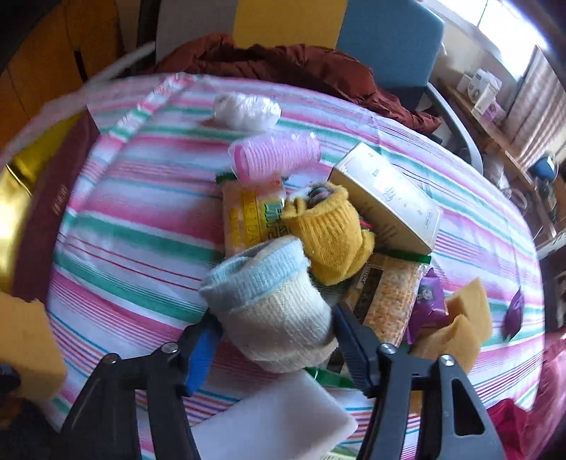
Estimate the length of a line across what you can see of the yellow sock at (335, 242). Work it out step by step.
Physical size ≈ 6.1 cm
Edges: (306, 192), (354, 274)
Size in pixels = √((354 - 306)² + (274 - 192)²) = 95 px
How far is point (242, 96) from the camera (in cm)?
18.8
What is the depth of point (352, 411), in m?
0.119
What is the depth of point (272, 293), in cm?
9.2
